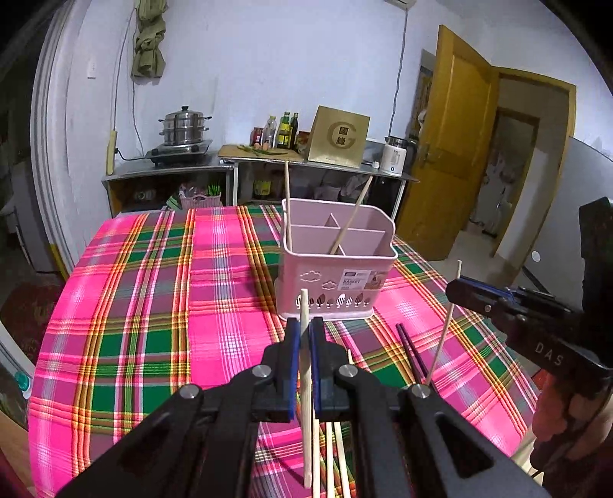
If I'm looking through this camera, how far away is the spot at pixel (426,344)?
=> Close to 30.6 centimeters.
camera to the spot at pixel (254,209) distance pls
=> It's 60.3 centimeters away.
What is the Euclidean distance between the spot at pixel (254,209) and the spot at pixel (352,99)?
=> That's roughly 133.0 centimeters.
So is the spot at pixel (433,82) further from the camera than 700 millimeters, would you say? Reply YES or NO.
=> YES
